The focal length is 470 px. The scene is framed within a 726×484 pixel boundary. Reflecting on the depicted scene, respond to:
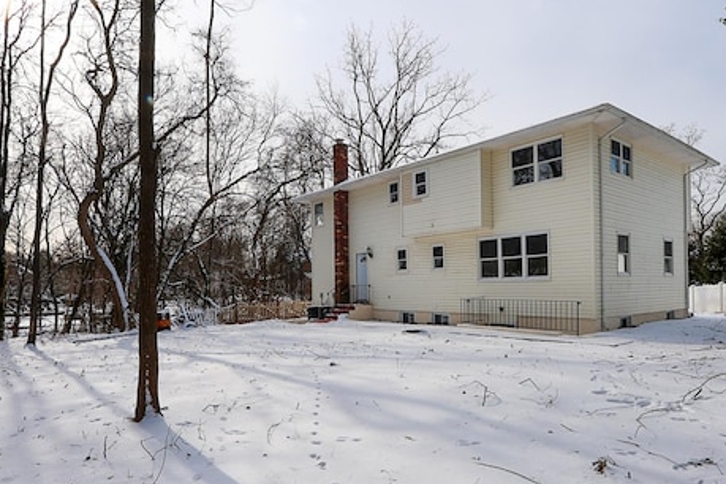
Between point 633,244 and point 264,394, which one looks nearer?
point 264,394

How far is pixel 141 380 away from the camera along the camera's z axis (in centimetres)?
473

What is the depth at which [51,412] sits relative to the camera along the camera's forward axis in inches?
205

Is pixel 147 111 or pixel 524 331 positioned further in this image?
pixel 524 331

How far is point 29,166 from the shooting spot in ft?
59.3

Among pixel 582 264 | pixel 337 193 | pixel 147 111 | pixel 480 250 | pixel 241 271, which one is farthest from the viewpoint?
pixel 241 271

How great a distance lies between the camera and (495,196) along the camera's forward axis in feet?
44.8

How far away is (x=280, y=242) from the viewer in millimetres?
33386

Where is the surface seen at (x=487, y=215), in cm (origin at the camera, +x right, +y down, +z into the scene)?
(354, -71, 1351)

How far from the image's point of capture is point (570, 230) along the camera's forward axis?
1196 cm

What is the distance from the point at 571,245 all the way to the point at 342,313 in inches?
328

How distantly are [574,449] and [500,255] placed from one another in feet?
33.8

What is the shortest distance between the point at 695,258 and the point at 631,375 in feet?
90.6

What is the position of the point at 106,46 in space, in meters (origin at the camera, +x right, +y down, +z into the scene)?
(-7.19, -5.43, 13.88)

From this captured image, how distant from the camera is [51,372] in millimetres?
7659

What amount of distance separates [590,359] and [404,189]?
970 cm

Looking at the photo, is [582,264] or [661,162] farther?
[661,162]

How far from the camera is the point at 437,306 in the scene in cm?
1517

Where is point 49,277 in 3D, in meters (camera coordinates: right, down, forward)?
(-15.75, 1.84, 23.97)

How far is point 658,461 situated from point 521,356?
13.9 ft

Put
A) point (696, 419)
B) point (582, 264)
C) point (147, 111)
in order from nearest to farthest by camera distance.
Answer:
point (696, 419)
point (147, 111)
point (582, 264)

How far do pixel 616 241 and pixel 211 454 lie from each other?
38.1 feet

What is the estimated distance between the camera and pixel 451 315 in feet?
48.1
